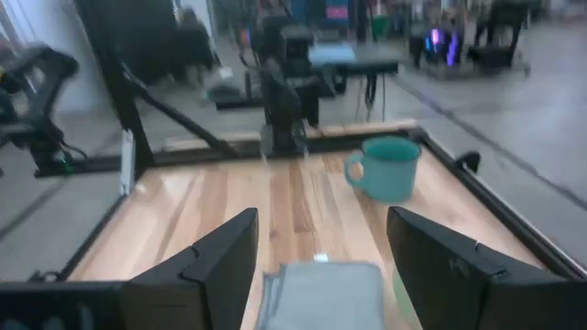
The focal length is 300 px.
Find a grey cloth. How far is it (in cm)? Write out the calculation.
Location: (321, 294)
Edge pixels: (263, 296), (382, 296)
Apparent size = 382 − 263 = 119 px
Actual size ≈ 15.8 cm
Depth = focal length × actual size ÷ apparent size = 300 × 15.8 ÷ 119 = 39.8 cm
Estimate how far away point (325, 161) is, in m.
0.740
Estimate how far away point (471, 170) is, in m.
0.662
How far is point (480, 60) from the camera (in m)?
4.031
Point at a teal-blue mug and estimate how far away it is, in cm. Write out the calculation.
Location: (388, 147)
Edge pixels: (347, 160), (415, 174)
Apparent size = √((415 − 347)² + (174 − 160)²) = 69 px
Actual size ≈ 12.8 cm
Depth = focal length × actual size ÷ apparent size = 300 × 12.8 ÷ 69 = 55.7 cm
